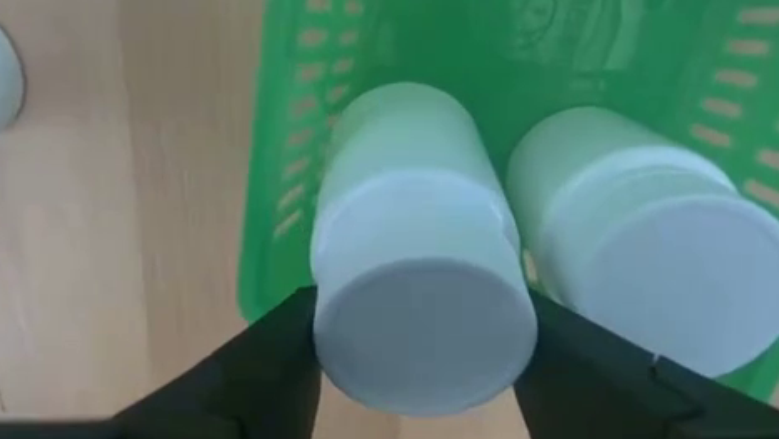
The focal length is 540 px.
How far should the end effector advance along its axis to be level with the basket @ x=716, y=34 (m)?
Answer:
Approximately 0.052 m.
L/R offset to the basket @ x=716, y=34 from the tips (m)?
Answer:
Right by 0.082 m.
Up or down in my own frame, to aim at the basket @ x=716, y=34?
Answer:
Up.
